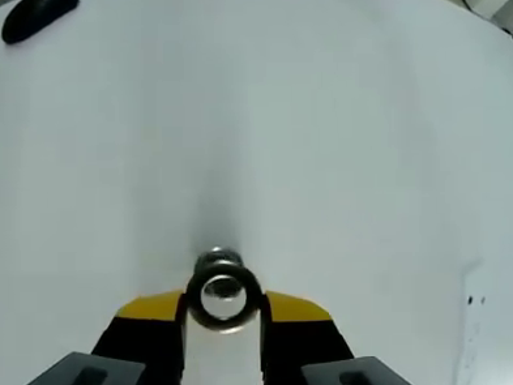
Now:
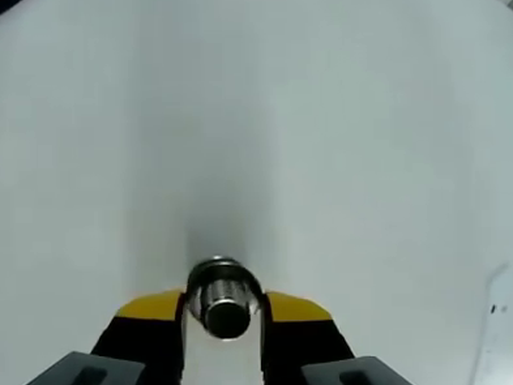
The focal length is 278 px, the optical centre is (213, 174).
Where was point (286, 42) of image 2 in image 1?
[273, 77]
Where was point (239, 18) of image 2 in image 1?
[234, 56]
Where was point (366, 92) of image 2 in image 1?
[341, 117]
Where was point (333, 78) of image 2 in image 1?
[312, 107]
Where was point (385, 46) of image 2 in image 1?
[361, 75]
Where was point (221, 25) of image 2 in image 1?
[218, 62]
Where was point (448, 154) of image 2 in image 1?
[418, 167]
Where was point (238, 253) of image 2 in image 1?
[233, 252]
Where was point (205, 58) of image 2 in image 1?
[205, 91]
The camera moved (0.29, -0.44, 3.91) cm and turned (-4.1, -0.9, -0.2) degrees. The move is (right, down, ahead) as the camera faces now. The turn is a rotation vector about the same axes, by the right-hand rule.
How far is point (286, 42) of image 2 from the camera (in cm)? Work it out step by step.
Same point in image 1: (273, 77)
Lens distortion: too large to triangulate
Estimated depth ≈ 18.5 cm
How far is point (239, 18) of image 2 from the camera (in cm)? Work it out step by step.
Same point in image 1: (234, 56)
Lens distortion: too large to triangulate
Estimated depth ≈ 18.8 cm
